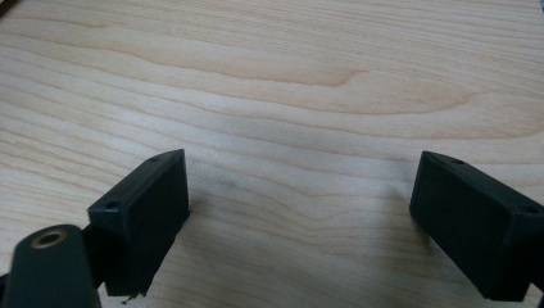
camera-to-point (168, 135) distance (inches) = 4.6
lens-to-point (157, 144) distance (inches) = 4.5
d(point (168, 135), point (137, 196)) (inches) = 2.3
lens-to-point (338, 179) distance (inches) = 4.2
